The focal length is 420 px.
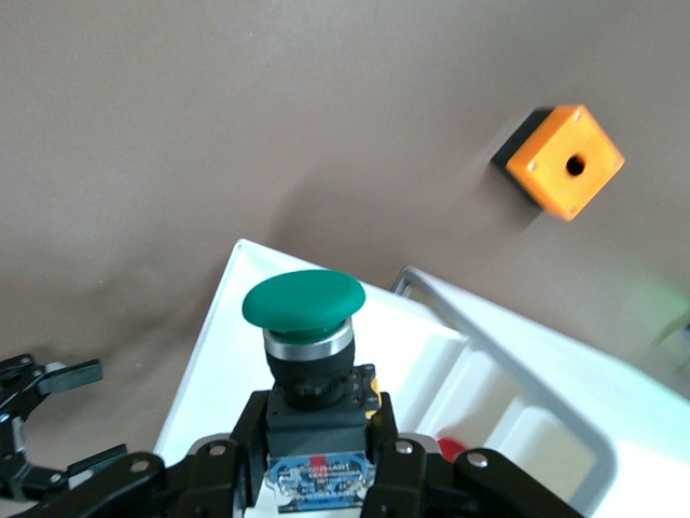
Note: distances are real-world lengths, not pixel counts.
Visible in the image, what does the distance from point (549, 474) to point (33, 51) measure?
1.516ft

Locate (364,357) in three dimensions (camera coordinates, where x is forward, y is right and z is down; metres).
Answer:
(0.371, 0.015, 0.086)

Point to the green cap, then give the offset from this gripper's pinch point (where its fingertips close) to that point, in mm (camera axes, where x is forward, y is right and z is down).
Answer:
(303, 301), offset (-35, -3, -47)

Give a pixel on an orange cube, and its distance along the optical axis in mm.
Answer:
(561, 162), 380 mm

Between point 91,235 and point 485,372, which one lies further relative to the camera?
point 91,235

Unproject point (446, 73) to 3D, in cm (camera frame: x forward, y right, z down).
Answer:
(39.3, 9.4, -17.7)

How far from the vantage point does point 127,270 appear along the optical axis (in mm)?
396

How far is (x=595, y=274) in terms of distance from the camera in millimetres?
508

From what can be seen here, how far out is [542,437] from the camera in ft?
0.748

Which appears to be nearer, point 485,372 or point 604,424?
point 604,424

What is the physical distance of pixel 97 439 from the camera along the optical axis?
45.1cm

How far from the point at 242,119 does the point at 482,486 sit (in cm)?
35.2

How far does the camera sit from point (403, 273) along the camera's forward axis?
1.472ft

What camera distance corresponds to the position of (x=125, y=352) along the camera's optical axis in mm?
422

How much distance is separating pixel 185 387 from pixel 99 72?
10.60 inches

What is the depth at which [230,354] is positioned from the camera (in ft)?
1.121

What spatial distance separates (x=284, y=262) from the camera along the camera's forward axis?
328mm

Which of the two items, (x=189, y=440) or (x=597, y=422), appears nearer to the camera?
(x=597, y=422)

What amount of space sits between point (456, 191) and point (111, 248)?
1.125 feet
